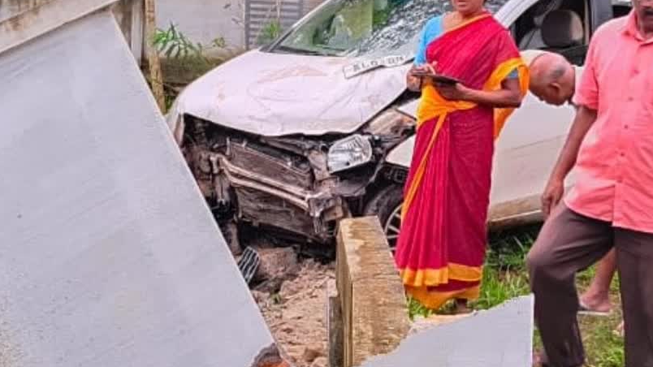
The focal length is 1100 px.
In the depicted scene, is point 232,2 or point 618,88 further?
point 232,2

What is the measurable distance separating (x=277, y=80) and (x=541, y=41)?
1499mm

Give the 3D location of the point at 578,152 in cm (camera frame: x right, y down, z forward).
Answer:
(92, -11, 403)

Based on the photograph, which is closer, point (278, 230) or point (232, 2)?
point (278, 230)

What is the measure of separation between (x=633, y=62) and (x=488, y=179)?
1.37 m

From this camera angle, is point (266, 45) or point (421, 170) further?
point (266, 45)

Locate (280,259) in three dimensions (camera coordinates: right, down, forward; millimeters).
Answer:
(-246, 406, 5900)

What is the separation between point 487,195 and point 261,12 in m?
6.39

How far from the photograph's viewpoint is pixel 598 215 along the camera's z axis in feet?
12.6

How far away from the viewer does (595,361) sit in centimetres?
476

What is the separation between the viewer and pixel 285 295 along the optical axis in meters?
5.55

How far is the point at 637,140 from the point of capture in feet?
12.1

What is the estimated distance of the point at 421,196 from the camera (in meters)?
4.92

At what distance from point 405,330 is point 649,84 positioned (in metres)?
1.65

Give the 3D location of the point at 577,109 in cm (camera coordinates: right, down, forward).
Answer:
(93, -28, 409)

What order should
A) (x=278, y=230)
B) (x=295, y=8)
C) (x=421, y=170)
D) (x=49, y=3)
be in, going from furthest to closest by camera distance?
1. (x=295, y=8)
2. (x=278, y=230)
3. (x=421, y=170)
4. (x=49, y=3)

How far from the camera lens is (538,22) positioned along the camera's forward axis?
6106 mm

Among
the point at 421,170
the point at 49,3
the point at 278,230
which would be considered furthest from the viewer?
the point at 278,230

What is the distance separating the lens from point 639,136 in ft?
12.1

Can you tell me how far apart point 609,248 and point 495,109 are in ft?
3.71

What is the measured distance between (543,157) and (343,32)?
4.46 ft

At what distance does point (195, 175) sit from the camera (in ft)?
19.7

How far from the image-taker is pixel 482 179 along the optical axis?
194 inches
